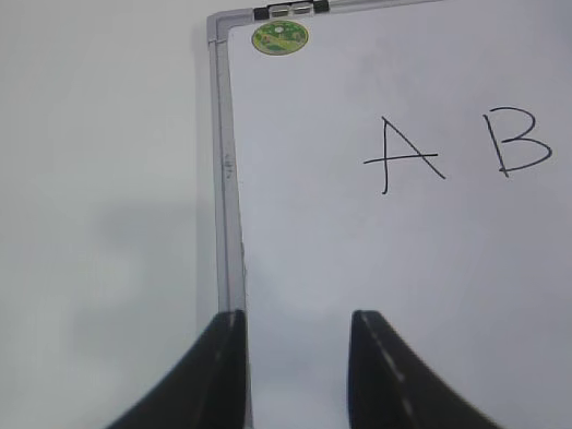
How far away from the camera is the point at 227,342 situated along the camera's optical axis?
99 millimetres

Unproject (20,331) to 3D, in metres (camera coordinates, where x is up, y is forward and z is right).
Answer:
(-0.075, 0.350, -0.171)

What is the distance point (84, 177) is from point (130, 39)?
0.186 metres

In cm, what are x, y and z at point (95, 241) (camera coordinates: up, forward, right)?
(-2.0, 39.4, -13.9)

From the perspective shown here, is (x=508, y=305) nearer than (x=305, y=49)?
Yes

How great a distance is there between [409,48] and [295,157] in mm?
179

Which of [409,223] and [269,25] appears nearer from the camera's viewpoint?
[409,223]

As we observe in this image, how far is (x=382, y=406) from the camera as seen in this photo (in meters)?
0.089

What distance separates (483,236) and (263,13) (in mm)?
331

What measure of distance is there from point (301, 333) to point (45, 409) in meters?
0.158

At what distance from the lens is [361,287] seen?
14.27 inches

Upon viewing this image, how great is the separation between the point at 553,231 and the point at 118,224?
1.045 ft

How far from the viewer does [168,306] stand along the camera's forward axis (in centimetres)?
36.0

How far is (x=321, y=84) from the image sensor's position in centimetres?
49.2

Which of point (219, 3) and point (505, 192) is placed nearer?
point (505, 192)

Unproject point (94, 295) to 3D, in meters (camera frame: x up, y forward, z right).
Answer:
(-0.055, 0.366, -0.130)

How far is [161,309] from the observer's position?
35.9cm

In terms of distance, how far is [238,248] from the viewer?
1.267ft

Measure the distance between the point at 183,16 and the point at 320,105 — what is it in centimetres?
20.2

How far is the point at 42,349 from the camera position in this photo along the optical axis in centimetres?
34.2

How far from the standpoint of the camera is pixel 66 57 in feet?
1.737
